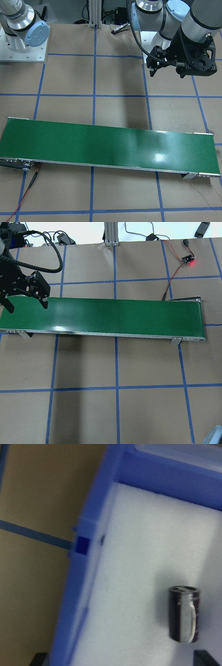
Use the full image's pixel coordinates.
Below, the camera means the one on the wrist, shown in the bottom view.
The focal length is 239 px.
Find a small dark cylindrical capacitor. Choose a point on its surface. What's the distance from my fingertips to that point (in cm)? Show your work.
Where the fingertips would meet: pixel (119, 656), depth ≈ 16.0 cm
Small dark cylindrical capacitor: pixel (185, 613), depth ≈ 25.4 cm
Forward = object depth - fingertip depth = 25.4 - 16.0 = 9.4 cm
Right of the fingertips ≈ 7.6 cm
Down from the fingertips ≈ -1.0 cm
Distance = sqrt(forward^2 + right^2 + down^2) = sqrt(9.4^2 + 7.6^2 + (-1.0)^2) = 12.1 cm
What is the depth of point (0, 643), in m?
0.293
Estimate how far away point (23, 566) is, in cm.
27.5
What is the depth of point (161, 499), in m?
0.259
